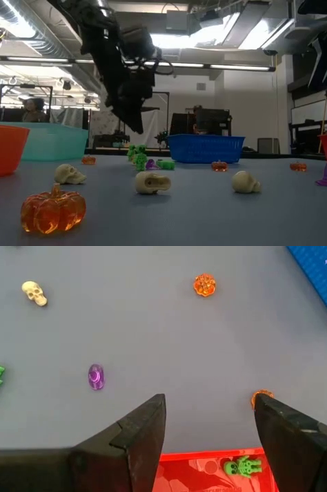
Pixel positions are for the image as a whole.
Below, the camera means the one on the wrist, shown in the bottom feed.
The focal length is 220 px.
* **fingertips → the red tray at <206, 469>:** 0.13 m
